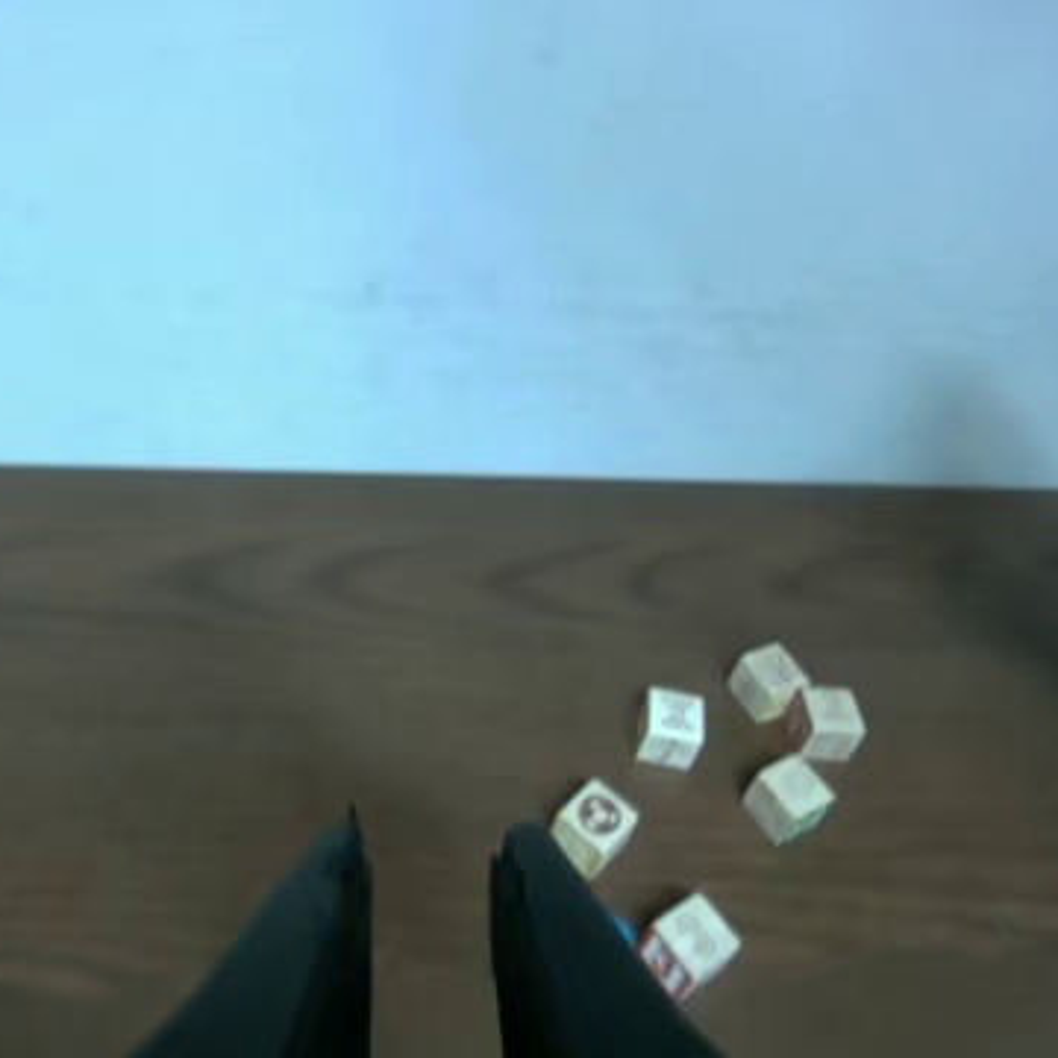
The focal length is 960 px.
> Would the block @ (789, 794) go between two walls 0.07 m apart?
yes
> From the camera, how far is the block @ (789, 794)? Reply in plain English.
In this image, the depth of the block @ (789, 794) is roughly 0.494 m.
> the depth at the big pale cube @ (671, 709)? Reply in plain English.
The camera depth at the big pale cube @ (671, 709) is 0.525 m.
